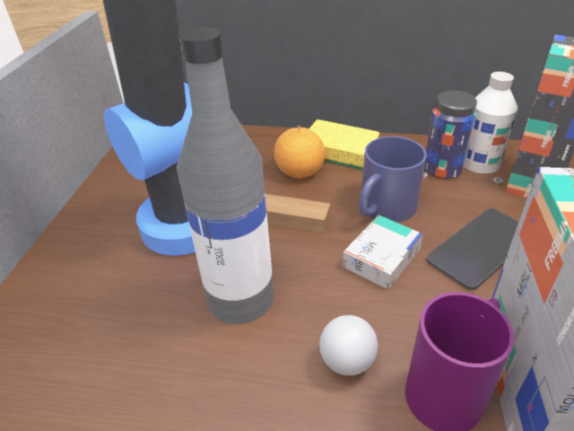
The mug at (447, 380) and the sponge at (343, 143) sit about four hundred forty-five millimetres from each other.
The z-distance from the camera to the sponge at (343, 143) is seven hundred forty-six millimetres.
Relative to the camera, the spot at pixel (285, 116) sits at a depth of one thousand one hundred millimetres.
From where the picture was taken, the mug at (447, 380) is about three hundred seventy-five millimetres away.
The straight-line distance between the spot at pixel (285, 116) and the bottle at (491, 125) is five hundred twenty-nine millimetres.
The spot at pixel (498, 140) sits six hundred eighty-six millimetres from the camera.
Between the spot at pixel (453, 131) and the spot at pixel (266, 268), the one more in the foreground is the spot at pixel (266, 268).
